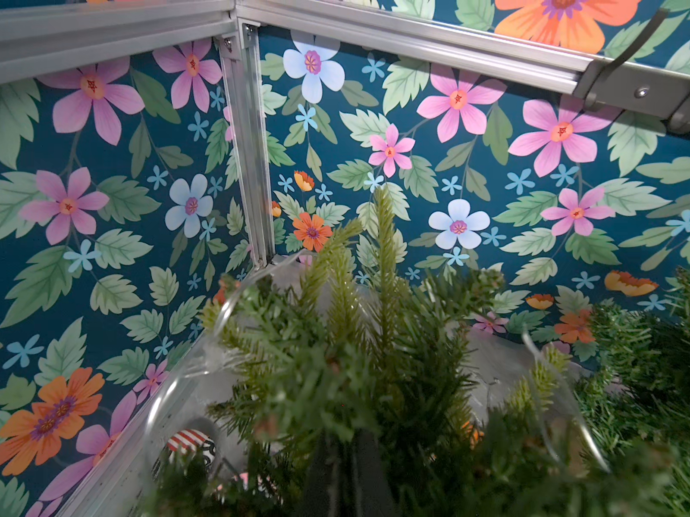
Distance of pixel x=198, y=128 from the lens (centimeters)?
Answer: 39.1 cm.
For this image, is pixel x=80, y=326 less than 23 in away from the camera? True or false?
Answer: True.
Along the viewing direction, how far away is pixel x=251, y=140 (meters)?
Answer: 0.454 m.
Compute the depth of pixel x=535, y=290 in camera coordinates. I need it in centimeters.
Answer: 46.6 cm.
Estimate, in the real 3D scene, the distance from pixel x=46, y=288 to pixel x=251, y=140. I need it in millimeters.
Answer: 297 mm.
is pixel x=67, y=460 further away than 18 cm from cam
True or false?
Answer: True.
